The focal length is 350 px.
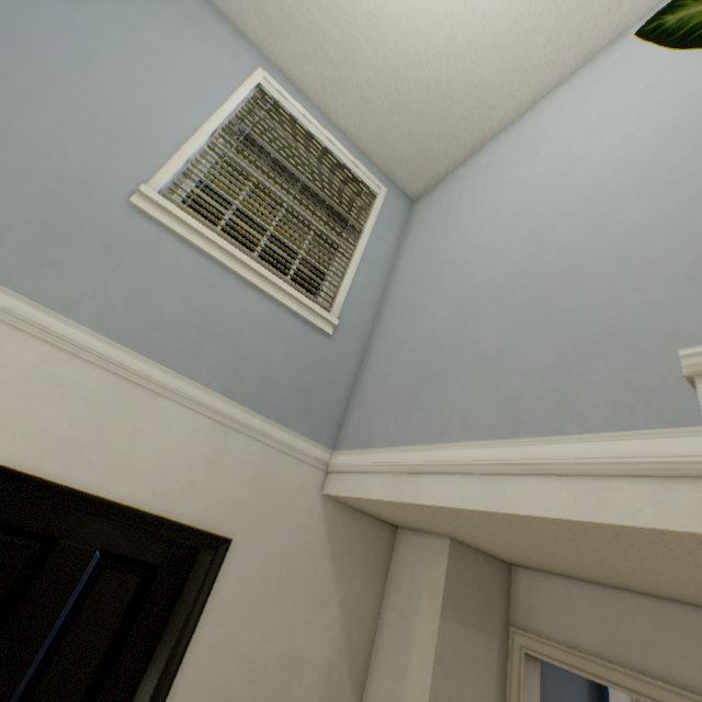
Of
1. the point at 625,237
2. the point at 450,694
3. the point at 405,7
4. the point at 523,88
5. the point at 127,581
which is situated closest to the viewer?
the point at 625,237

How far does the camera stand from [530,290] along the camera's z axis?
1541 millimetres

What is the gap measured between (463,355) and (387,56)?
2.21 meters

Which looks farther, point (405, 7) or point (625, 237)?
point (405, 7)

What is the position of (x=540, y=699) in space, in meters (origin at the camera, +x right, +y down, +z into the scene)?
(1.08, 1.99, 2.01)

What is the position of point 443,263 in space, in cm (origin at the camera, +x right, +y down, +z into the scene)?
(60, -56, 226)

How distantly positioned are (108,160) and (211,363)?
115 centimetres

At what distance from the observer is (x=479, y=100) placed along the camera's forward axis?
248 cm

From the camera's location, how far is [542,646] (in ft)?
6.00

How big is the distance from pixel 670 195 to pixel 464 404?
3.43ft

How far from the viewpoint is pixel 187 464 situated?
1639 mm

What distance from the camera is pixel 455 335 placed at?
179cm

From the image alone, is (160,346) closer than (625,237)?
No

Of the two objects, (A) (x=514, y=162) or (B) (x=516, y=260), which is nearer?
(B) (x=516, y=260)

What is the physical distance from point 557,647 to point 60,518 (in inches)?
95.0

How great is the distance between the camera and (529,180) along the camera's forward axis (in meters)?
1.99

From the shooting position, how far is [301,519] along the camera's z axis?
6.20 ft

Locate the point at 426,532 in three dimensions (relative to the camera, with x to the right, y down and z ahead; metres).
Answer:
(0.44, 1.07, 2.06)

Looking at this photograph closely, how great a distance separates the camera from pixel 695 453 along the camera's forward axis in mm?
838

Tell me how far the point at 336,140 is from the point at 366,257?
1.02 metres

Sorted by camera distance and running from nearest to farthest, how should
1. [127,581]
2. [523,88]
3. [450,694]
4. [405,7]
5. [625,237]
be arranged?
[625,237] → [127,581] → [450,694] → [405,7] → [523,88]

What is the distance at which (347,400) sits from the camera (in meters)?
2.27

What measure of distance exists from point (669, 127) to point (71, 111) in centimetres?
270
